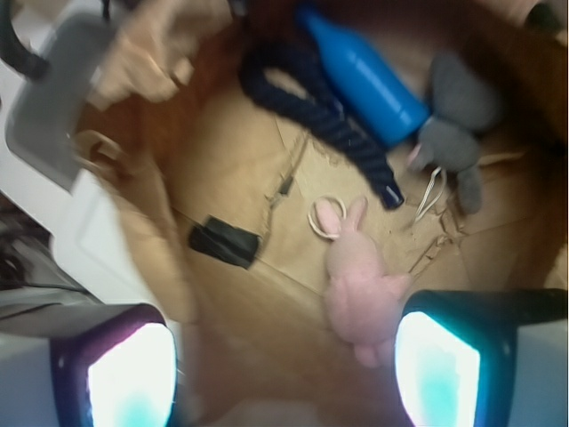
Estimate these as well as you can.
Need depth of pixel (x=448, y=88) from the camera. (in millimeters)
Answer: Somewhere near 166 mm.
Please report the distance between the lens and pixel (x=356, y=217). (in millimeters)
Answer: Estimated at 191 mm.
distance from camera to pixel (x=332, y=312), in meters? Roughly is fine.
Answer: Around 0.17 m.
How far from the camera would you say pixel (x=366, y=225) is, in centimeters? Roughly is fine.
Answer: Close to 20 cm.
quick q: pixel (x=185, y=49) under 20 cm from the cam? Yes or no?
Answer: yes
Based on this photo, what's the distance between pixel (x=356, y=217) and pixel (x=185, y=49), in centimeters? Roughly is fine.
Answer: 14 cm
